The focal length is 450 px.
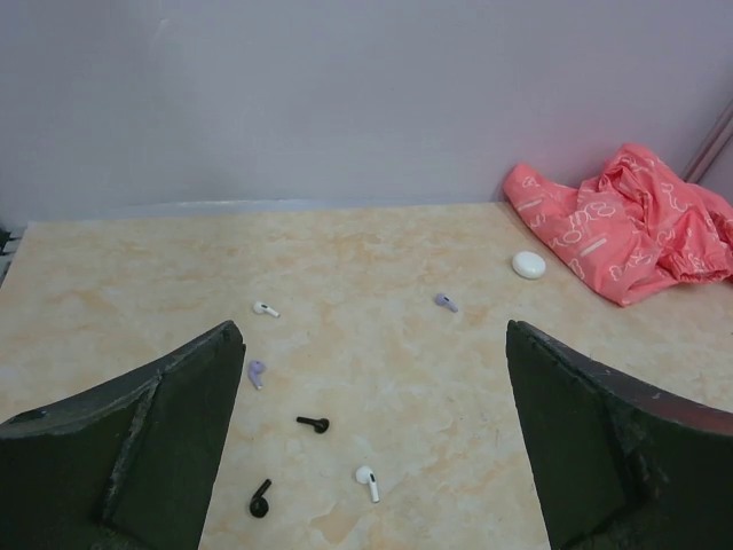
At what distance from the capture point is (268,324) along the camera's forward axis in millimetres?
528

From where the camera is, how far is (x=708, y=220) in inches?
27.59

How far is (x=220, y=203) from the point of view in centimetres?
68.0

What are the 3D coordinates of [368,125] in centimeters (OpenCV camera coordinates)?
(-0.6, -22.1, 65.8)

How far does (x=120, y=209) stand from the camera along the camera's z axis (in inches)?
25.22

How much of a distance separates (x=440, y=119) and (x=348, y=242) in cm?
23.4

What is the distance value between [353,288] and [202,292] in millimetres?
189

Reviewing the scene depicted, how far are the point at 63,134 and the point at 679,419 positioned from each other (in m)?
0.685

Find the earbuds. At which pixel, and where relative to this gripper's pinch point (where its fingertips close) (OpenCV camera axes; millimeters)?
[313, 424], offset (-58, 125, 285)

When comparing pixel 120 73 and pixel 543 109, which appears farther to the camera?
pixel 543 109

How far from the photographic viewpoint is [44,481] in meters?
0.061

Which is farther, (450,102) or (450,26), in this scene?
(450,102)

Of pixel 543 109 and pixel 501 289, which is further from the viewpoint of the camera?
pixel 543 109

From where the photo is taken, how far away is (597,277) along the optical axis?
2.118 feet

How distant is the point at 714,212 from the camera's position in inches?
27.94

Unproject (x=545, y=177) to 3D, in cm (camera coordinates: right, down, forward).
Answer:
(31.8, -18.1, 81.7)

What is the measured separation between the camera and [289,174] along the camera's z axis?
68.2cm

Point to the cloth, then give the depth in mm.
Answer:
(630, 229), 654 mm

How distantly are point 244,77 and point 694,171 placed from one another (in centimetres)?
86.4

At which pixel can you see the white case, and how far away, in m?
(528, 265), 0.653 m
